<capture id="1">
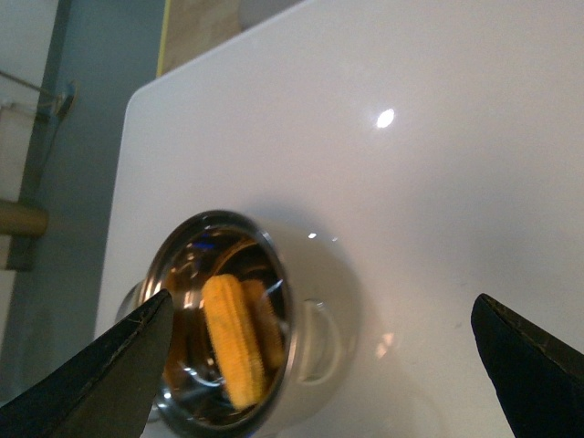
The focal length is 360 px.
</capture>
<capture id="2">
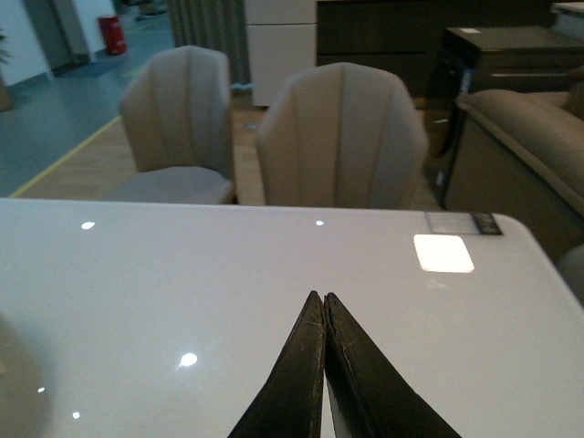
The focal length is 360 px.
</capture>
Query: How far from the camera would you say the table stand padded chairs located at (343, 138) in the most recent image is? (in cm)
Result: That's 99.5 cm.
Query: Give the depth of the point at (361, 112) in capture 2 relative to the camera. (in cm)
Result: The depth is 96.4 cm.
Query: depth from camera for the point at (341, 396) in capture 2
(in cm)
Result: Depth: 7.6 cm.
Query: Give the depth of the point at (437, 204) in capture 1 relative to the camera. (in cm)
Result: Roughly 41.7 cm from the viewpoint.
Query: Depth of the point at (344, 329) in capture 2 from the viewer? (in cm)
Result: Looks like 8.2 cm.
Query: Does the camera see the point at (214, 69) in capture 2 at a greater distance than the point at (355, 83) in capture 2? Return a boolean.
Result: True
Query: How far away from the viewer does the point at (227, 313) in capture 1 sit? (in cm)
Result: Roughly 37.5 cm from the viewpoint.
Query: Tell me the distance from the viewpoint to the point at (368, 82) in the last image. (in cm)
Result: About 94.8 cm.
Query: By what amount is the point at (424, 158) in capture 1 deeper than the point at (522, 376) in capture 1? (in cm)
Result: Close to 35.8 cm.
